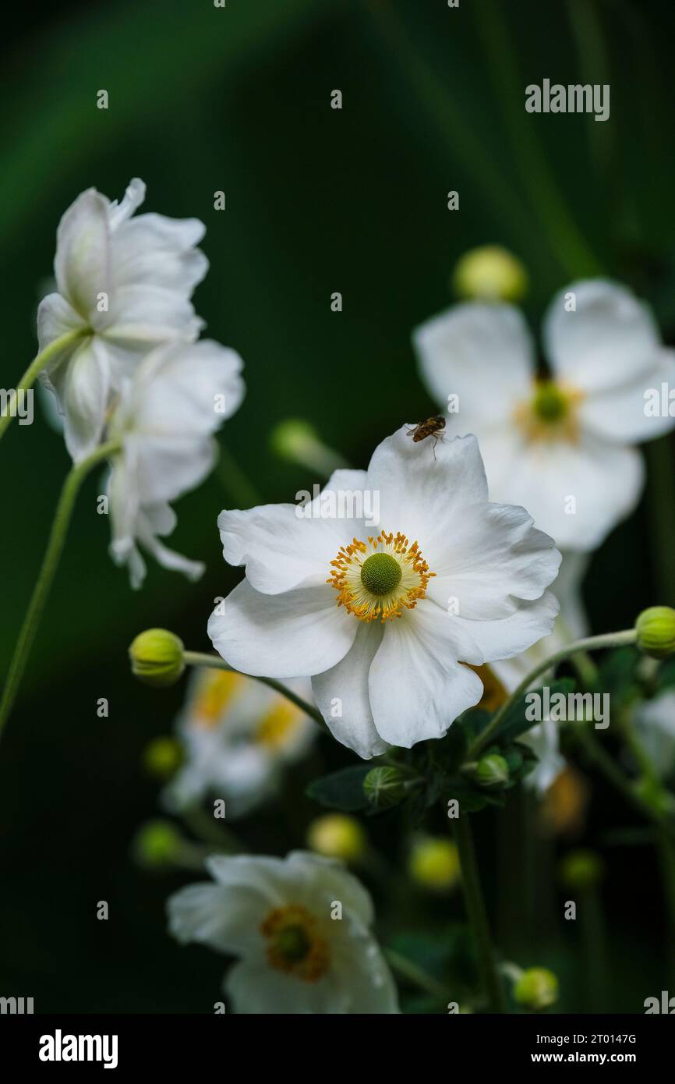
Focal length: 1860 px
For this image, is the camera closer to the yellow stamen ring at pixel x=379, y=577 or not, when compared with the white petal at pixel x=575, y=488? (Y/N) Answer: Y.
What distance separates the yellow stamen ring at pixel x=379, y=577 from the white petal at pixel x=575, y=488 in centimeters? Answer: Measured in 3D, the distance from the yellow stamen ring at pixel x=379, y=577 to the white petal at pixel x=575, y=488 is 19.8 cm.
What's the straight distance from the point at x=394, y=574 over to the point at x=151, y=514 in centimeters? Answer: The estimated distance from the point at x=151, y=514 to the point at x=394, y=574 is 6.9 cm.
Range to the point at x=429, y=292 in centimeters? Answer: The range from the camera to the point at x=429, y=292 is 70.3 cm.
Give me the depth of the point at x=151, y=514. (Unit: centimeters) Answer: The point at x=151, y=514 sits 40.3 cm from the camera.
